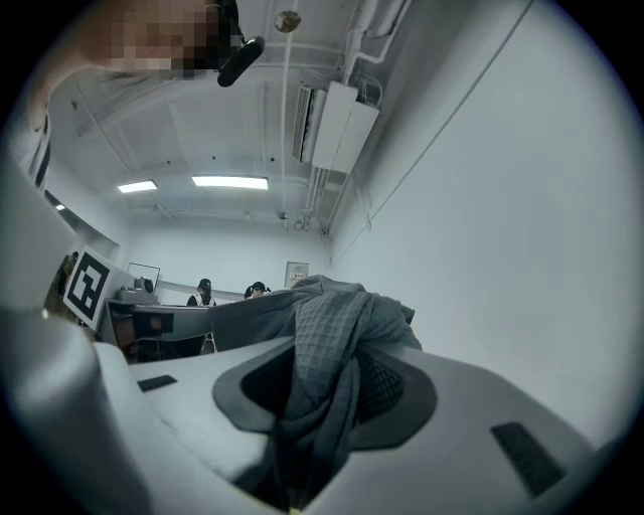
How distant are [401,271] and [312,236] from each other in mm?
2669

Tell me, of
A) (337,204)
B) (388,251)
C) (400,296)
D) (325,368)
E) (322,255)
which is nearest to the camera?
(325,368)

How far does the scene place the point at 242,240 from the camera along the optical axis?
3133 mm

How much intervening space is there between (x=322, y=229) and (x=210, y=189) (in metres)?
2.589

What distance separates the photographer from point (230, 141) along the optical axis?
1.798m

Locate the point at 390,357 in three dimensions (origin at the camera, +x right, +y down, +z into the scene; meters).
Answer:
(0.032, 0.047, 0.063)

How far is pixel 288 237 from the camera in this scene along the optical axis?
11.099 feet

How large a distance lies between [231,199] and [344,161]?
2.555 meters

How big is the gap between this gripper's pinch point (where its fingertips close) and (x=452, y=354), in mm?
875

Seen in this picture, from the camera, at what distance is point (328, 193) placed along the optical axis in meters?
2.650

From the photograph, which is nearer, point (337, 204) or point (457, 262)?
point (457, 262)

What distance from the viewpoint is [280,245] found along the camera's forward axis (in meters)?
3.284

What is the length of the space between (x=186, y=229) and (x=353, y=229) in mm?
3823

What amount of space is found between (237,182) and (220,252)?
174.0 centimetres

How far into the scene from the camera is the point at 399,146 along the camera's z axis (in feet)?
3.693

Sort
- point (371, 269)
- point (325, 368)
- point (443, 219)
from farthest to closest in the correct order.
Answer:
point (371, 269), point (443, 219), point (325, 368)

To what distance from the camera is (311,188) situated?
241.6 cm

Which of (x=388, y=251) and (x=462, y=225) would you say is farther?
(x=388, y=251)

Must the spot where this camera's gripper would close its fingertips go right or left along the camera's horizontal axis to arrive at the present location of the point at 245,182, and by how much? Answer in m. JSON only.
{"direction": "left", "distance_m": 1.138}

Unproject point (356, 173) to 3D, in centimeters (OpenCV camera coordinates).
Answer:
(49.1, -132.8, 210.2)

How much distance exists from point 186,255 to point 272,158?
279.4 centimetres

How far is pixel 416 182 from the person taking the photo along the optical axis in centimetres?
93.0

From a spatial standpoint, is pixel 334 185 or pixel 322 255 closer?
pixel 334 185

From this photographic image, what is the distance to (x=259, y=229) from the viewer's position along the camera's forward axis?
3.294 meters

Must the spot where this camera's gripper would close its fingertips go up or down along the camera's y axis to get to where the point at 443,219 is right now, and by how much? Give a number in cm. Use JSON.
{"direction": "up", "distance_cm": 28.5}

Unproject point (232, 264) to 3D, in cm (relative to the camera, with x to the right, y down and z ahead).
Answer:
(-193.2, 6.6, 294.5)

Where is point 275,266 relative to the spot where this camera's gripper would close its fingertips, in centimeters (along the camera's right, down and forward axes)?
(-103.0, 5.6, 302.3)
